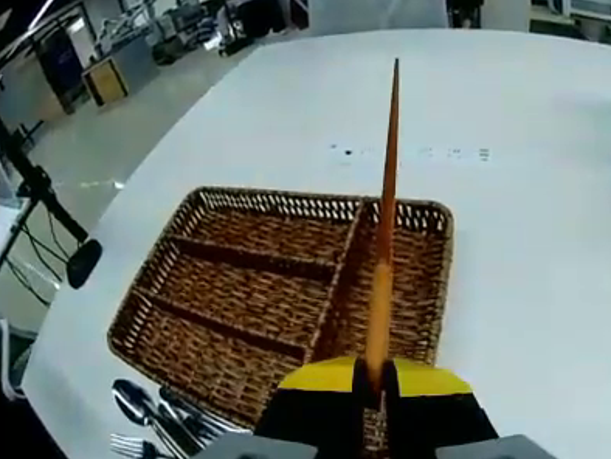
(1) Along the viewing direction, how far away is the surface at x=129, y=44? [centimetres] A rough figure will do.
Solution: 386
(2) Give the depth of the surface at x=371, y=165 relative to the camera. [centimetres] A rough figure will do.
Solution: 45
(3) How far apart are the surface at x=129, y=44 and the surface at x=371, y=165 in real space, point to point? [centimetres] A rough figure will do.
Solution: 517
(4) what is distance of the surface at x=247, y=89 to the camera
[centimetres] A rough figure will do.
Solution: 76
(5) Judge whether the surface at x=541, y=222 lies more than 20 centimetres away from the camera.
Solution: yes
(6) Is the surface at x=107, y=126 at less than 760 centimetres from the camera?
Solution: yes
